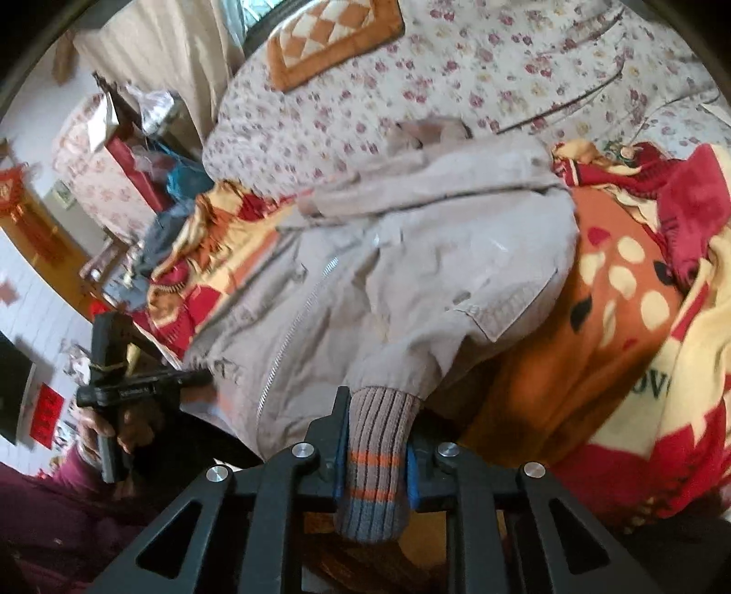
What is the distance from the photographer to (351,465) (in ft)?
0.264

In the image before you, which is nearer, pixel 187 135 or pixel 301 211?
pixel 301 211

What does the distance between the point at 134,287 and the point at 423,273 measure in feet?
2.804

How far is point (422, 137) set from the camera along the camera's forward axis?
0.442 meters

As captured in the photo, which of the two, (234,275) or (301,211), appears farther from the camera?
(234,275)

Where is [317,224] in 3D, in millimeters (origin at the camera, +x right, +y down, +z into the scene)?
(-81, -157, 424)

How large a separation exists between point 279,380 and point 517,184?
0.983ft

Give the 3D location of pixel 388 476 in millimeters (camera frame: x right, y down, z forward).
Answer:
(6, 47, 77)

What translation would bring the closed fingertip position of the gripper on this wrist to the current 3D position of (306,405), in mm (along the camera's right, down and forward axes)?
(-46, 24, 67)

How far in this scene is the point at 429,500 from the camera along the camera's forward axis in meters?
0.064

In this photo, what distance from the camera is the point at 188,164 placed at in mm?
958

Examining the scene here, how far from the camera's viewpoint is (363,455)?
3.17 inches

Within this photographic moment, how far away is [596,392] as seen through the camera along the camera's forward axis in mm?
121

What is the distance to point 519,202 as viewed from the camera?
0.780 ft

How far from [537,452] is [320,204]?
0.410 m

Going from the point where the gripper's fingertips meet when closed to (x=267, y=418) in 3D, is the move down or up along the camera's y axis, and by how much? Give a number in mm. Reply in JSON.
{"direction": "down", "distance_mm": 36}

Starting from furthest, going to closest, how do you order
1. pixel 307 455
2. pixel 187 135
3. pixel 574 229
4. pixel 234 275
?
pixel 187 135, pixel 234 275, pixel 574 229, pixel 307 455

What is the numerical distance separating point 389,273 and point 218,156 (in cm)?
100.7

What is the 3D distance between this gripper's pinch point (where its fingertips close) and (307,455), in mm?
58

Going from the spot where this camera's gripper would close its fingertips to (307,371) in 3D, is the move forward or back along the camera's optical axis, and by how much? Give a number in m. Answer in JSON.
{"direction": "forward", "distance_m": 0.089}

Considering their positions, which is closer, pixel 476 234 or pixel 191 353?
pixel 476 234

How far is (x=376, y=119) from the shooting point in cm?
48.2

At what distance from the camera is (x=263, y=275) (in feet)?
1.302

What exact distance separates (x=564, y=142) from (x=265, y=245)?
0.591m

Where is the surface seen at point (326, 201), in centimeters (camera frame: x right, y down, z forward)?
(-6.3, -18.3, 39.3)

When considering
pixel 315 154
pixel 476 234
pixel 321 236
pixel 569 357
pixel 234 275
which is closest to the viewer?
pixel 569 357

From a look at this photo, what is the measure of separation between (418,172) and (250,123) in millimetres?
676
